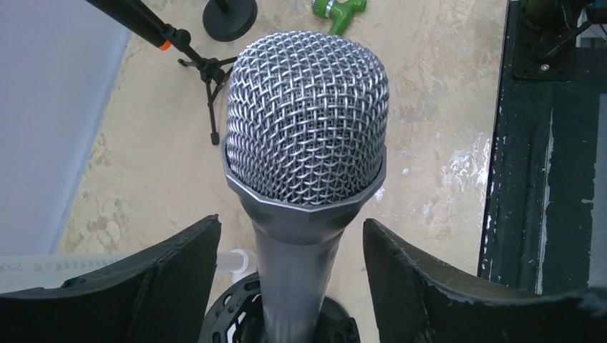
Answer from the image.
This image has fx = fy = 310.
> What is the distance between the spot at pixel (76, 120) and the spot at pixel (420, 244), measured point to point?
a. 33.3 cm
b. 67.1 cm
b
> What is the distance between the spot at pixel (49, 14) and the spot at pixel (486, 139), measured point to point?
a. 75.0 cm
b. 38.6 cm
a
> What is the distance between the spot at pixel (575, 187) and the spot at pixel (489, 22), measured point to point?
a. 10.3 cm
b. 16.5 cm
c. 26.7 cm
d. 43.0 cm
c
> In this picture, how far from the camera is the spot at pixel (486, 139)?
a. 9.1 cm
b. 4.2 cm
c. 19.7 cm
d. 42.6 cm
d
